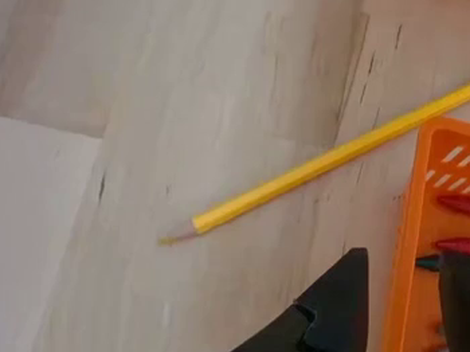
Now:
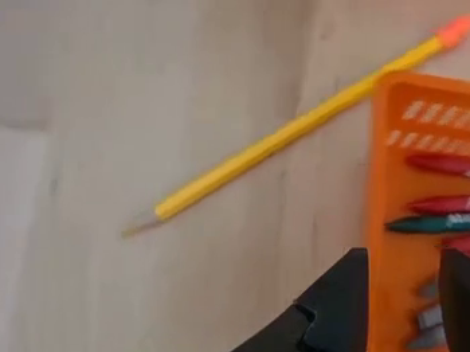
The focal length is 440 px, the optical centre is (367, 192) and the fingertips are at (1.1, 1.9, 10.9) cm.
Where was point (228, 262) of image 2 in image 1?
[258, 281]
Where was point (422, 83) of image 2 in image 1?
[463, 132]
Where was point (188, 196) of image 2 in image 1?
[227, 212]
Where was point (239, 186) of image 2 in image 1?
[276, 207]
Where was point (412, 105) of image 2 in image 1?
[452, 150]
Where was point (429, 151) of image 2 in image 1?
[462, 193]
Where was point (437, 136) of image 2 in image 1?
out of view
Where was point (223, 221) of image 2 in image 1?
[257, 239]
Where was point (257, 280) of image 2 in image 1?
[283, 301]
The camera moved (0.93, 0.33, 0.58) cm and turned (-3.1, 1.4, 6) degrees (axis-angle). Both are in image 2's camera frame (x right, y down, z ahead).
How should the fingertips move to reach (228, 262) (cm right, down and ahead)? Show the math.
Same point in image 1: (258, 281)
Lens distortion: small
With the camera's turn undone = (258, 281) rotated by (3.1, -1.4, -6) degrees = (256, 268)
Disparity in x = 256 - 228 = 28 px
Pixels from centre = 256 - 367 = -111 px
Depth = (focal length · move right - pixels from centre · move ahead) / disparity = (440 · 0.93 - (-111) · 0.58) / 28 = (409.2 - (-64.38)) / 28 = 473.58 / 28 = 16.9 cm
Right of the camera = (x - centre x) · depth / focal length = (228 - 367) · 16.9 / 440 = -5.3 cm
Down from the camera = (y - centre y) · depth / focal length = (262 - 192) · 16.9 / 440 = 2.7 cm
Offset = (right, down, depth) - fingertips = (-5.3, 2.7, 16.9) - (1.1, 1.9, 10.9) = (-6.4, 0.8, 6.0) cm
Would closing now pinch that exact spot? no
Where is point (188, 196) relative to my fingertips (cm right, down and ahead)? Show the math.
Same point in image 1: (227, 212)
Lens distortion: small
With the camera's turn undone = (227, 212) rotated by (3.1, -1.4, -6) degrees = (217, 203)
Disparity in x = 217 - 188 = 29 px
Pixels from centre = 217 - 367 = -150 px
Depth = (focal length · move right - pixels from centre · move ahead) / disparity = (440 · 0.93 - (-150) · 0.58) / 29 = (409.2 - (-87)) / 29 = 496.2 / 29 = 17.1 cm
Right of the camera = (x - centre x) · depth / focal length = (188 - 367) · 17.1 / 440 = -7.0 cm
Down from the camera = (y - centre y) · depth / focal length = (196 - 192) · 17.1 / 440 = 0.2 cm
Offset = (right, down, depth) - fingertips = (-7.0, 0.2, 17.1) - (1.1, 1.9, 10.9) = (-8.1, -1.7, 6.2) cm
Would closing now pinch that exact spot? no
